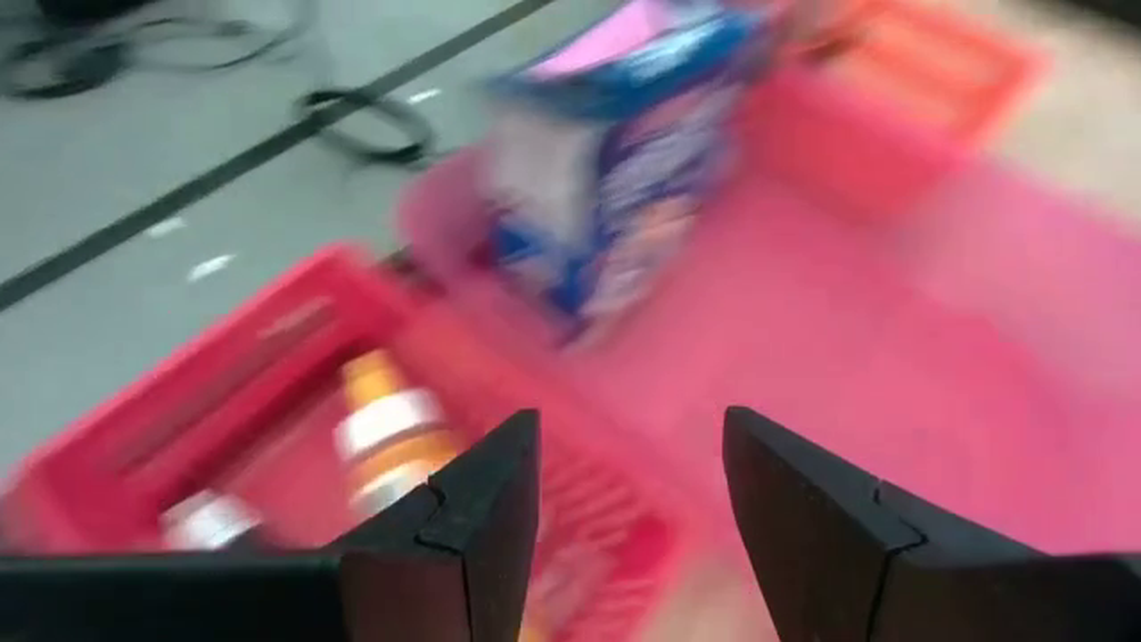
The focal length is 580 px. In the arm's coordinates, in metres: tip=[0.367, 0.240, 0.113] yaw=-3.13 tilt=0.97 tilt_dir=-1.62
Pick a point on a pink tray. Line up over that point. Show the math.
Pink tray: pixel (894, 302)
Where the gripper would land: (577, 567)
Error right in the image ~ 0.149 m
Error up in the image ~ 0.118 m
Image right, in the arm's axes = (cos(yaw), sin(yaw)) = (cos(-3.13), sin(-3.13)) = (-1.000, -0.012)
Image up, in the arm's axes = (-sin(yaw), cos(yaw)) = (0.012, -1.000)
Move = error right * image right + error up * image up = 0.149 * (-1.000, -0.012) + 0.118 * (0.012, -1.000) = (-0.148, -0.120) m
Target = tip + move = (0.367, 0.240) + (-0.148, -0.120) = (0.219, 0.120) m
Distance to move = sqrt((-0.148)**2 + (-0.120)**2) = 0.191 m
Lined up to begin with (within 0.02 m)? 0.191 >= 0.02, so no
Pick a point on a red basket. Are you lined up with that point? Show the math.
Red basket: pixel (223, 421)
Where the gripper would land: (577, 567)
Error right in the image ~ -0.121 m
Error up in the image ~ 0.037 m
Image right, in the arm's axes = (cos(yaw), sin(yaw)) = (cos(-3.13), sin(-3.13)) = (-1.000, -0.012)
Image up, in the arm's axes = (-sin(yaw), cos(yaw)) = (0.012, -1.000)
Move = error right * image right + error up * image up = -0.121 * (-1.000, -0.012) + 0.037 * (0.012, -1.000) = (0.121, -0.036) m
Target = tip + move = (0.367, 0.240) + (0.121, -0.036) = (0.488, 0.204) m
Distance to move = sqrt(0.121**2 + (-0.036)**2) = 0.126 m
Lined up (within 0.02 m)? 0.126 >= 0.02, so no
